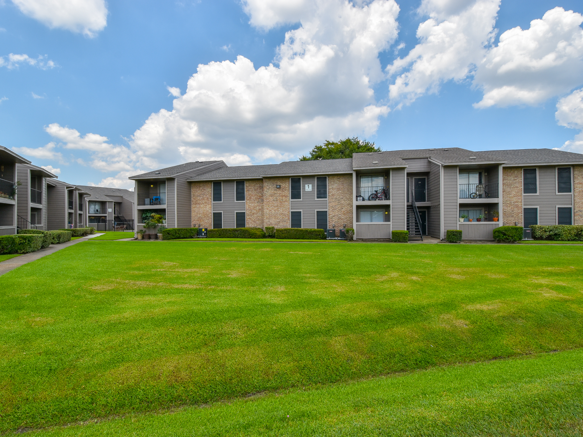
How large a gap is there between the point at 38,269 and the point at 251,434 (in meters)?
9.84

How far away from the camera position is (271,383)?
10.4ft

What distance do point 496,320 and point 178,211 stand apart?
2250 centimetres

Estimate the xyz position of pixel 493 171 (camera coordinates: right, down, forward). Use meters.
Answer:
(15.02, -3.47, 19.65)

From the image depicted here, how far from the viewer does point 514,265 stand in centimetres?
949

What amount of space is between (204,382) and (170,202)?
2196 centimetres

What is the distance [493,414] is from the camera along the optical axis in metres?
2.46

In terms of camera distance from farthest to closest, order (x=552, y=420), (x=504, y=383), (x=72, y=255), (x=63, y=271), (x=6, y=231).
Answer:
(x=6, y=231), (x=72, y=255), (x=63, y=271), (x=504, y=383), (x=552, y=420)

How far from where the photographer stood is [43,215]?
2068cm

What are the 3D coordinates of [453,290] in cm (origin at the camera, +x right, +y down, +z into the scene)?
(393, 175, 640)

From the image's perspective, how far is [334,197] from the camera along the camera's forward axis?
69.8 ft

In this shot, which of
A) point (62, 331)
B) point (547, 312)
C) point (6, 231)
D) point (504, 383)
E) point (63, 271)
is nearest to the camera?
point (504, 383)

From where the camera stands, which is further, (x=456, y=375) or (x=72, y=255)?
(x=72, y=255)

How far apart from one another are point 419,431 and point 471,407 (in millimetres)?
729

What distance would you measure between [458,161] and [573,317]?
16635mm

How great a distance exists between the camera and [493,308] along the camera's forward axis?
17.4 feet

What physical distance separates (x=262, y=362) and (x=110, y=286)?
16.7 ft

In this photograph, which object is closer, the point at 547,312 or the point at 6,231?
the point at 547,312

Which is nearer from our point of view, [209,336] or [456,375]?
[456,375]

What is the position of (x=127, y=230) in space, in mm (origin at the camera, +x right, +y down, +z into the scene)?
(-24921, 1876, 38908)

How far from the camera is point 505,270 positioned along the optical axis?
8.69 m

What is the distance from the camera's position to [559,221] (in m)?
19.5

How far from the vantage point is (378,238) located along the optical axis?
765 inches
